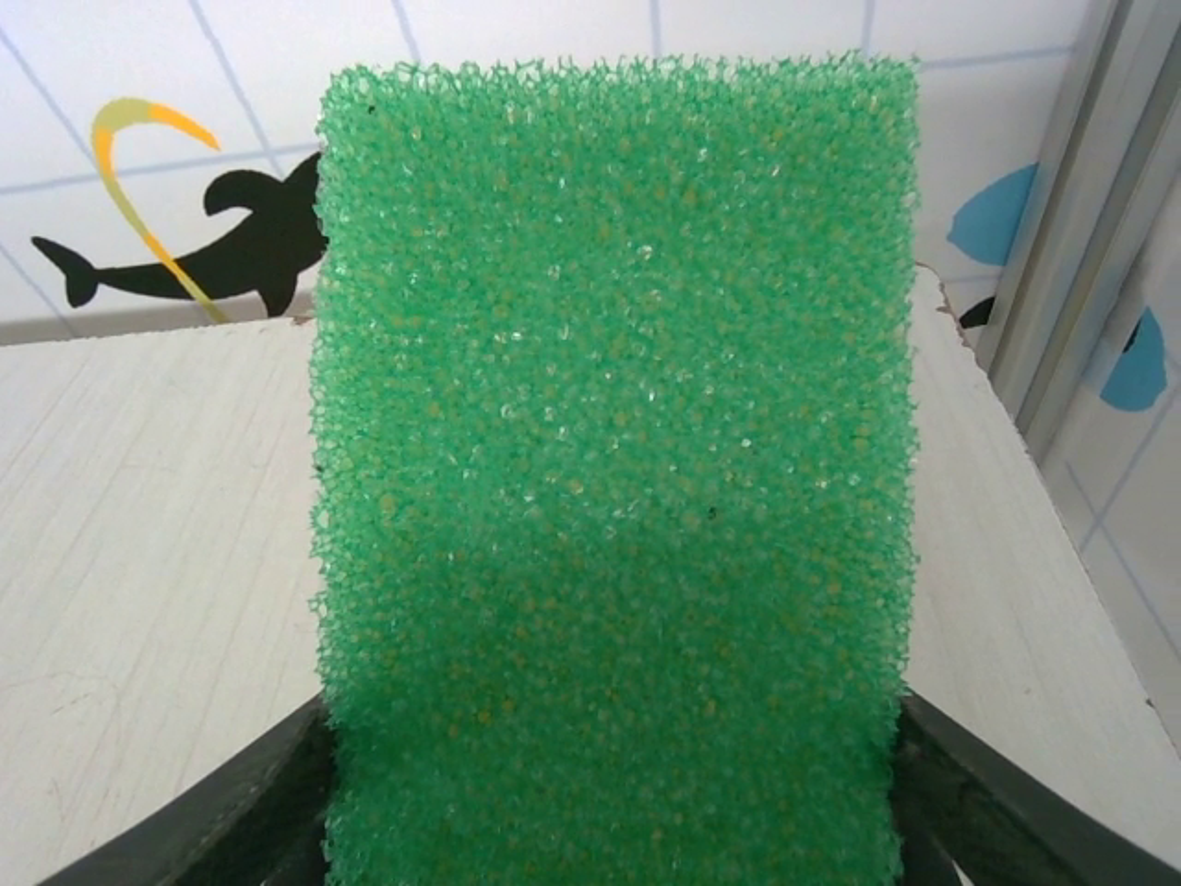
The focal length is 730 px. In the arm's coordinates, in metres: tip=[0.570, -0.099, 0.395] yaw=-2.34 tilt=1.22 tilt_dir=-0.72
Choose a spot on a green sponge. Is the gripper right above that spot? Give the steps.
Green sponge: pixel (613, 359)
Spot straight below the gripper: (613, 708)
Error right in the picture ≈ 0.005 m
Error up in the picture ≈ 0.020 m
Picture right, in the arm's axes = (cos(yaw), sin(yaw)) = (cos(-2.34), sin(-2.34)) = (-0.696, -0.718)
Picture up, in the arm's axes = (-sin(yaw), cos(yaw)) = (0.718, -0.696)
Move = error right × picture right + error up × picture up = 0.005 × (-0.696, -0.718) + 0.020 × (0.718, -0.696) = (0.011, -0.018) m
Target = tip + move = (0.570, -0.099) + (0.011, -0.018) = (0.581, -0.117) m
Length of the move = √(0.011² + (-0.018)²) = 0.021 m
Lined up (within 0.02 m)? 0.021 ≥ 0.02, so no
